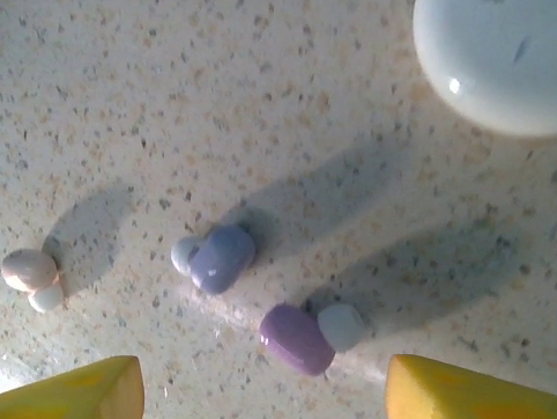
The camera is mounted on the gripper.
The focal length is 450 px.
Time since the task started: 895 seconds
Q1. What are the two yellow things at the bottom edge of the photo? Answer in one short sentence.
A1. They are the fingers of a gripper.

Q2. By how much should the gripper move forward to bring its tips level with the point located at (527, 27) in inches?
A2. Approx. 0.8 inches.

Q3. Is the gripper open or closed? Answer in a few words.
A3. It is open.

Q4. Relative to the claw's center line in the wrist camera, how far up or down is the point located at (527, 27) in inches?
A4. Estimate: 2.6 inches up.

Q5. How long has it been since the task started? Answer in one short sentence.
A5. It has been 895 seconds since the task started.

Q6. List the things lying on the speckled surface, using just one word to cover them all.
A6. Trinkets

